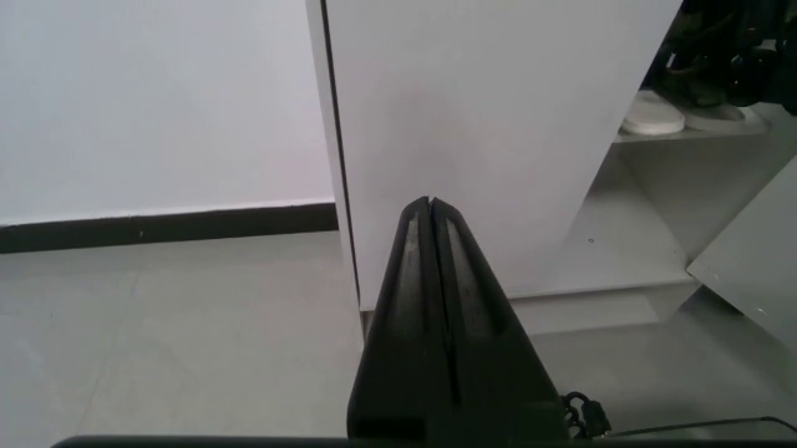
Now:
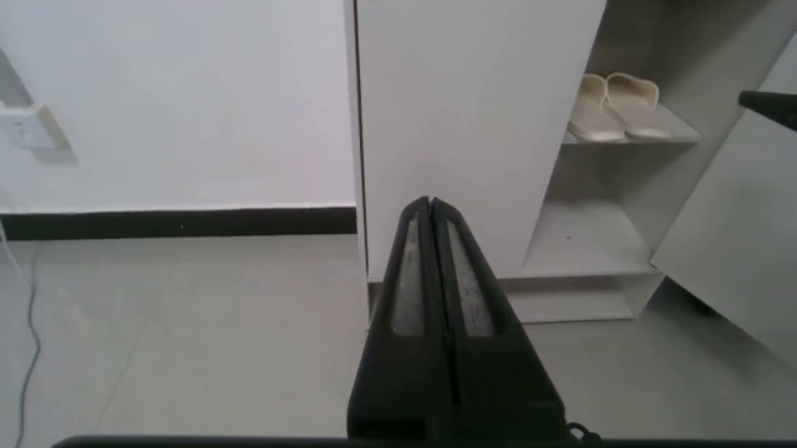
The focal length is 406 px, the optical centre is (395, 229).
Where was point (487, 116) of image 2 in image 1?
[510, 125]
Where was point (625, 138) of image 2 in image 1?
[681, 132]
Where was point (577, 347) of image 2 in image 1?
[598, 363]
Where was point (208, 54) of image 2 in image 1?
[138, 28]
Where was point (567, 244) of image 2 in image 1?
[591, 251]
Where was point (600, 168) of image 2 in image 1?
[628, 151]
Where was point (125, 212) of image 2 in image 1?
[69, 220]
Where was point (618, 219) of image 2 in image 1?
[650, 216]
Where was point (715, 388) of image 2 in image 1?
[753, 408]
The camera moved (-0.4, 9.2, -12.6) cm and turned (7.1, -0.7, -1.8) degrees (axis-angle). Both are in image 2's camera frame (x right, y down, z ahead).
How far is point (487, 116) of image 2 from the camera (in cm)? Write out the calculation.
In image 1: (510, 125)
Lens distortion: small
Corrected for the turn = (510, 125) rotated by (-7.1, 0.7, 1.8) degrees = (515, 181)
Shift in y = 181 − 116 = 65 px
Pixels from centre = 181 − 229 = -48 px
Depth = (focal length × move down − pixels from centre × move ahead) ÷ shift = (406 × 9.2 − (-48) × (-12.6)) ÷ 65 = (3735.2 − 604.8) ÷ 65 = 3130.4 ÷ 65 = 48.2 cm
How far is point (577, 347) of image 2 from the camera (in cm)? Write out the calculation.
In image 1: (598, 363)
Lens distortion: small
Corrected for the turn = (598, 363) rotated by (-7.1, 0.7, 1.8) degrees = (610, 429)
Shift in y = 429 − 347 = 82 px
Pixels from centre = 429 − 229 = 200 px
Depth = (focal length × move down − pixels from centre × move ahead) ÷ shift = (406 × 9.2 − 200 × (-12.6)) ÷ 82 = (3735.2 − (-2520)) ÷ 82 = 6255.2 ÷ 82 = 76.3 cm
